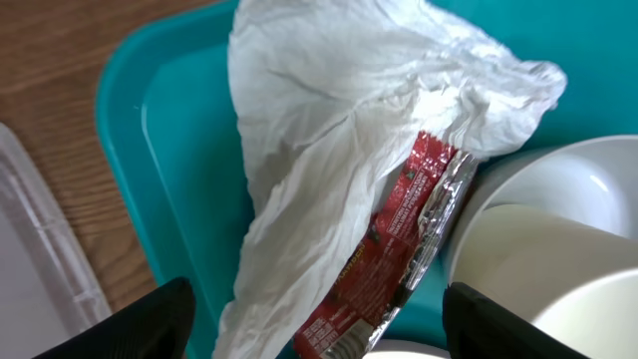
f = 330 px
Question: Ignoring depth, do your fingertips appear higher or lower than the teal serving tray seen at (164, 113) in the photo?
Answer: In the photo, the fingertips appear lower than the teal serving tray seen at (164, 113).

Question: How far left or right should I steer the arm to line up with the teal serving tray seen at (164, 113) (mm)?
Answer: Approximately 81 millimeters to the left.

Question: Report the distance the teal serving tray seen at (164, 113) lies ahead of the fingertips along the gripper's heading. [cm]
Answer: Approx. 9.6 centimeters.

